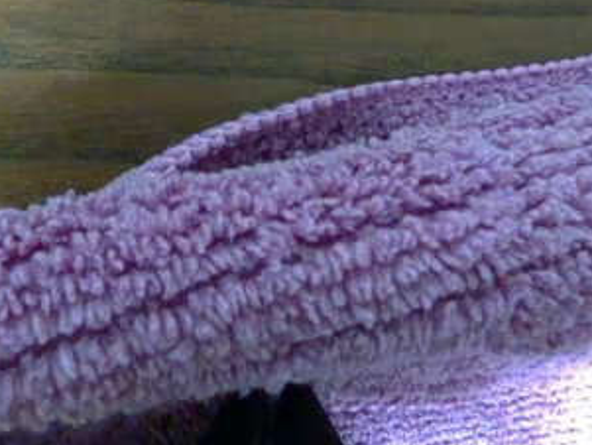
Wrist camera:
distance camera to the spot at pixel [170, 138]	9.2 cm.
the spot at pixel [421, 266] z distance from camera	7.4 cm.
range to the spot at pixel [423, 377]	9.9 cm.
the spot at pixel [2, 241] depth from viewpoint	7.2 cm.
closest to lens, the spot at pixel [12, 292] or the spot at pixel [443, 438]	The spot at pixel [12, 292].
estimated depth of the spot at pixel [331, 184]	7.5 cm.
